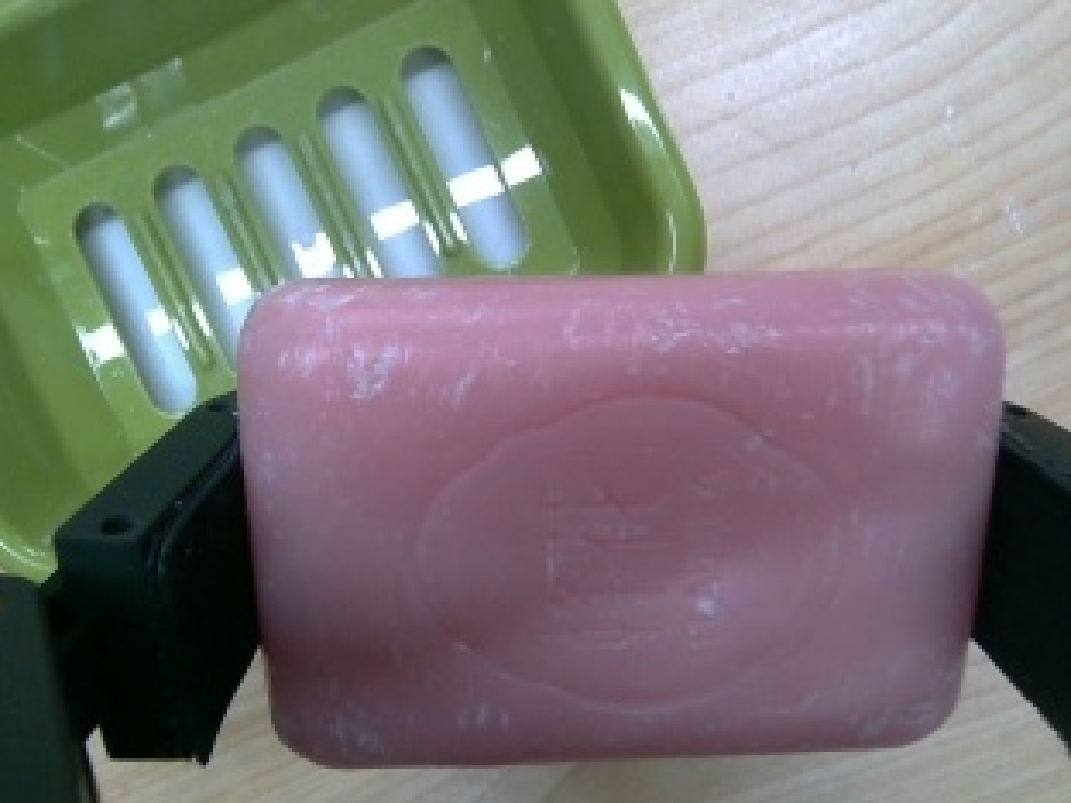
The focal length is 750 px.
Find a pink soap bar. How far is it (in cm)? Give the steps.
Position in the image: (619, 489)
Opposite edges: (250, 526), (985, 510)
Apparent size = sqrt((985 - 250)^2 + (526 - 510)^2) = 735 px
Physical size ≈ 7.0 cm
Depth = focal length * physical size / apparent size = 750 * 7.0 / 735 = 7.1 cm
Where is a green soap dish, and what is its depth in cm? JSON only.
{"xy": [94, 163], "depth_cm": 14.1}
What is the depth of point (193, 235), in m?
0.144
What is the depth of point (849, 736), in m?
0.074
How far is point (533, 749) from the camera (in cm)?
7.3
